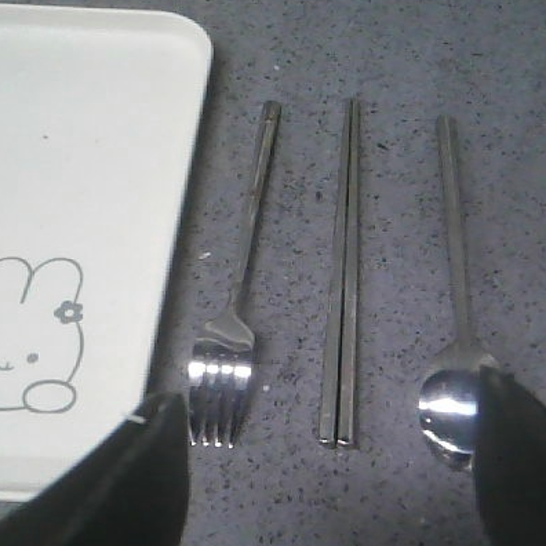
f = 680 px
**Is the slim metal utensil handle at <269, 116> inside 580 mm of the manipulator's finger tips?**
Yes.

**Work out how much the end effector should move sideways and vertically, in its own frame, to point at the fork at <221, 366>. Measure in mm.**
Left by 46 mm, then down by 71 mm.

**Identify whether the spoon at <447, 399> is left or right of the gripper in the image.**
Right.

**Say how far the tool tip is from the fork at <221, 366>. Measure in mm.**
169 mm.

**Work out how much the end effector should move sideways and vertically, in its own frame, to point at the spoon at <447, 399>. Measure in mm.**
Right by 46 mm, then down by 79 mm.

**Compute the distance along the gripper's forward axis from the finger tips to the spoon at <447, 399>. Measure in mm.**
137 mm.

